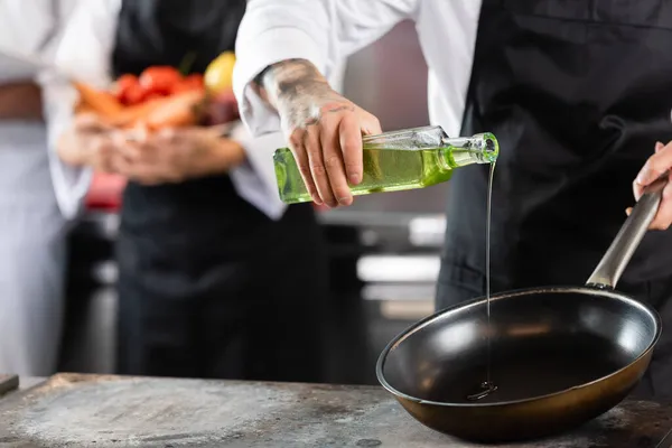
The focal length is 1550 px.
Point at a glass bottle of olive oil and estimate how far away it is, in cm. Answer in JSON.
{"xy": [397, 160], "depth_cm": 157.6}
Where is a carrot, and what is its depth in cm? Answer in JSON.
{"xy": [176, 111], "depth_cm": 238.8}
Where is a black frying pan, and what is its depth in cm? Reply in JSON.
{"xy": [529, 352], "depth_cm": 161.9}
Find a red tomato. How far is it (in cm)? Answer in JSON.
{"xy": [159, 78], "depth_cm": 243.3}
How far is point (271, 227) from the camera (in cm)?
244.5
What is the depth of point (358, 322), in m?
2.711
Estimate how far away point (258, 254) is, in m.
2.441
